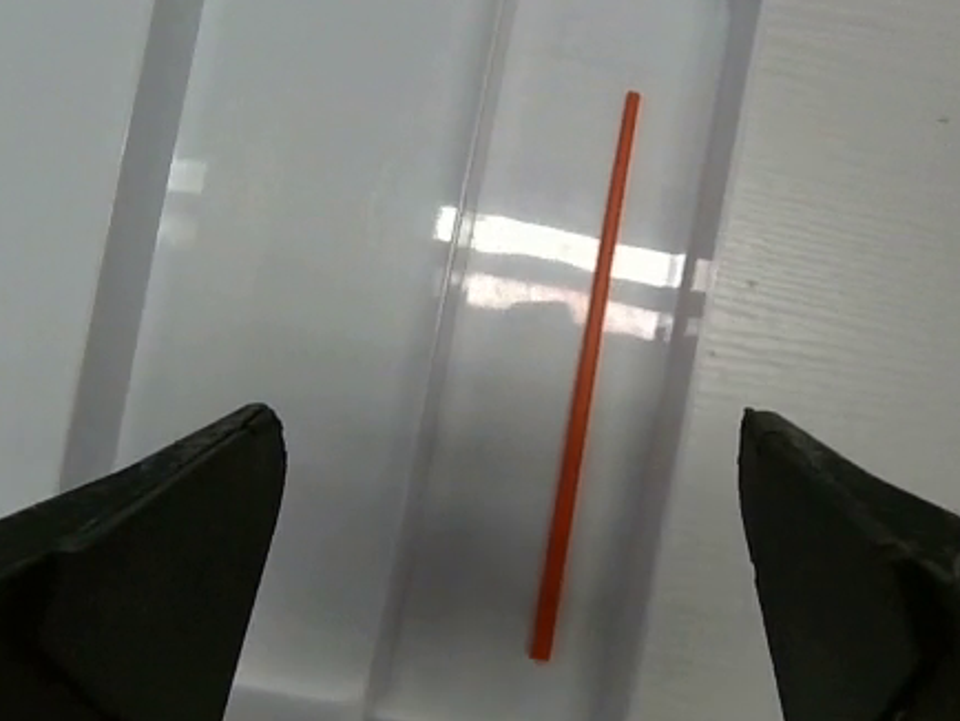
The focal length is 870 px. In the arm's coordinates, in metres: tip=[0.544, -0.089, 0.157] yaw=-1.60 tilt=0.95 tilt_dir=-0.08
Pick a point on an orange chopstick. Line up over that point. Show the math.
Orange chopstick: at (562, 520)
Spot straight below the gripper: (500, 407)
Error right in the image ≈ 0.020 m
Error up in the image ≈ -0.037 m
Image right, in the arm's axes = (cos(yaw), sin(yaw)) = (cos(-1.60), sin(-1.60)) = (-0.029, -1.000)
Image up, in the arm's axes = (-sin(yaw), cos(yaw)) = (1.000, -0.029)
Move = error right × image right + error up × image up = 0.020 × (-0.029, -1.000) + (-0.037) × (1.000, -0.029) = (-0.038, -0.019) m
Goal = tip + move = (0.544, -0.089) + (-0.038, -0.019) = (0.506, -0.108) m
Length of the move = √((-0.038)² + (-0.019)²) = 0.042 m
Lined up already (within 0.02 m)? 0.042 ≥ 0.02, so no
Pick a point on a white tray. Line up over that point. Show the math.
White tray: at (237, 118)
Spot straight below the gripper: (500, 407)
Error right in the image ≈ -0.086 m
Error up in the image ≈ 0.094 m
Image right, in the arm's axes = (cos(yaw), sin(yaw)) = (cos(-1.60), sin(-1.60)) = (-0.029, -1.000)
Image up, in the arm's axes = (-sin(yaw), cos(yaw)) = (1.000, -0.029)
Move = error right × image right + error up × image up = -0.086 × (-0.029, -1.000) + 0.094 × (1.000, -0.029) = (0.096, 0.083) m
Goal = tip + move = (0.544, -0.089) + (0.096, 0.083) = (0.640, -0.006) m
Length of the move = √(0.096² + 0.083²) = 0.127 m
Lined up already (within 0.02 m)? 0.127 ≥ 0.02, so no
